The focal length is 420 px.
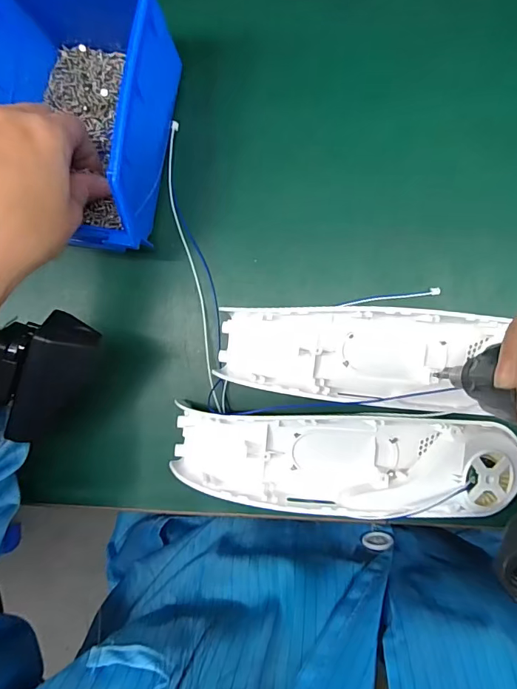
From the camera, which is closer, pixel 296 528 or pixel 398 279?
pixel 398 279

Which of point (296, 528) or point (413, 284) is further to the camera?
point (296, 528)

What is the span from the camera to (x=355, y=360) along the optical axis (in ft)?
0.757

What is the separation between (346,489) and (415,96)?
0.785ft

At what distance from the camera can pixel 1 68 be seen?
0.248 metres

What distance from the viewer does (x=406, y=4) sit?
0.259m

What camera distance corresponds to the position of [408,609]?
0.207m

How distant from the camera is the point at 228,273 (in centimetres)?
27.3

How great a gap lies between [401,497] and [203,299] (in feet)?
0.536

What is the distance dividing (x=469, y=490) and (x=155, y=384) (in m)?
0.196

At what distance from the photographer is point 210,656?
188 millimetres

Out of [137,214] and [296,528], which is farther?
[296,528]

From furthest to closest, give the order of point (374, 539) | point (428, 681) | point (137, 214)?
point (374, 539) → point (137, 214) → point (428, 681)

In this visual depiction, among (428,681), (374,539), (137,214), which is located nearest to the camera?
(428,681)

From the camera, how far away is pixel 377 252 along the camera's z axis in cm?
26.0

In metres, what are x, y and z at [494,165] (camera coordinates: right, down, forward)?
(0.143, -0.108, 0.248)

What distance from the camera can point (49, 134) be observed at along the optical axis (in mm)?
206

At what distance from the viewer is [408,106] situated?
0.257m

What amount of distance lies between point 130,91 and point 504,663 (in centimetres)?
31.4

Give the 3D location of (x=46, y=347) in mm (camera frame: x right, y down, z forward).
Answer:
(-106, 1, 215)

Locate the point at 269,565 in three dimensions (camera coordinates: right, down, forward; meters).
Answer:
(0.007, 0.125, 0.244)

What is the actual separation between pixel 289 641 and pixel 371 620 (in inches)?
1.57

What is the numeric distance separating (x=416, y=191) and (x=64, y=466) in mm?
286
